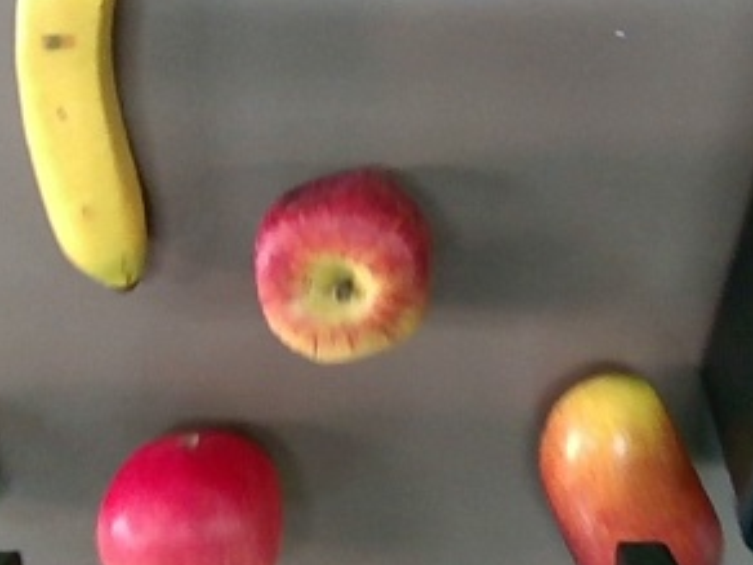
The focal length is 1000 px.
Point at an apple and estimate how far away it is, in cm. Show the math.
Location: (344, 243)
Edges: (327, 177), (362, 356)
Span in the image = √((362 − 327)² + (356 − 177)²) = 182 px
True span ≈ 6.8 cm
Depth = focal length × true span ÷ span in the image = 1000 × 6.8 ÷ 182 = 37.4 cm
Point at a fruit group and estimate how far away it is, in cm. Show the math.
Location: (615, 463)
Edges: (560, 525), (691, 465)
Span in the image = √((691 − 560)² + (525 − 465)²) = 144 px
True span ≈ 5.8 cm
Depth = focal length × true span ÷ span in the image = 1000 × 5.8 ÷ 144 = 40.3 cm
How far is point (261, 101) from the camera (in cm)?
39.8
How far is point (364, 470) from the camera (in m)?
0.453
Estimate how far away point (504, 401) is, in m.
0.439
